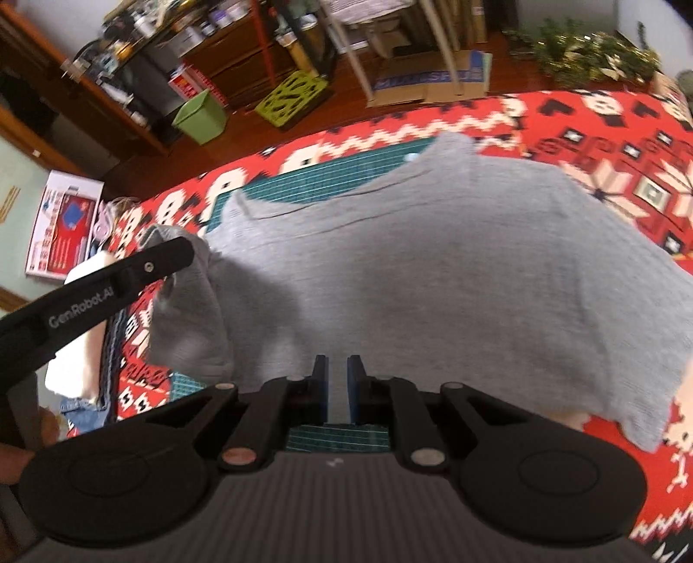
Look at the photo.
Query: Depth of point <427, 329> from the viewer? Answer in a sentence.
Result: The distance from the camera to point <427, 329> is 0.217 m.
Query: Depth of point <436, 58> from the viewer? Answer in a sentence.
Result: The distance from the camera to point <436, 58> is 1.074 m.
Query: Depth of point <230, 250> from the viewer? Answer in a sentence.
Result: The distance from the camera to point <230, 250> is 0.332 m.
Query: Depth of point <241, 108> from the viewer? Answer in a sentence.
Result: The distance from the camera to point <241, 108> is 1.586 m.
Query: Depth of point <273, 244> from the viewer? Answer in a sentence.
Result: The distance from the camera to point <273, 244> is 0.305 m.
Query: Depth of point <512, 98> from the viewer? Answer in a sentence.
Result: The distance from the camera to point <512, 98> is 0.269 m.
